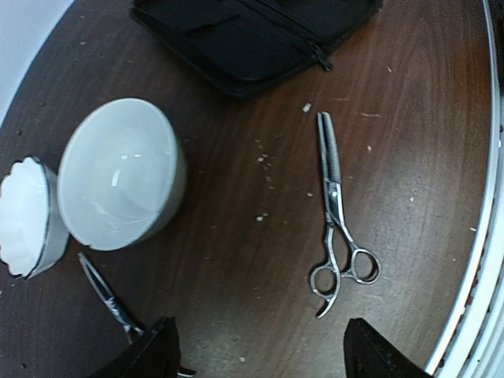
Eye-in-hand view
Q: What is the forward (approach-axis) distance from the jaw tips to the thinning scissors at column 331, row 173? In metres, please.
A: 0.132
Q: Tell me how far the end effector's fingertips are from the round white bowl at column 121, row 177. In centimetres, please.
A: 20.1
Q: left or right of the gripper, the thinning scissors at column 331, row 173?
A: right
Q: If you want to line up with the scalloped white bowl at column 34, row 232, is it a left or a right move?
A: left
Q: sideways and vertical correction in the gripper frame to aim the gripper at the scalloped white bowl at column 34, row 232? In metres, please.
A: left by 0.281; down by 0.055
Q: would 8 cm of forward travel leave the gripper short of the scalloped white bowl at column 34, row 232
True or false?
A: True
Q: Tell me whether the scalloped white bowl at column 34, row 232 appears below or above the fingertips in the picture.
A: Above
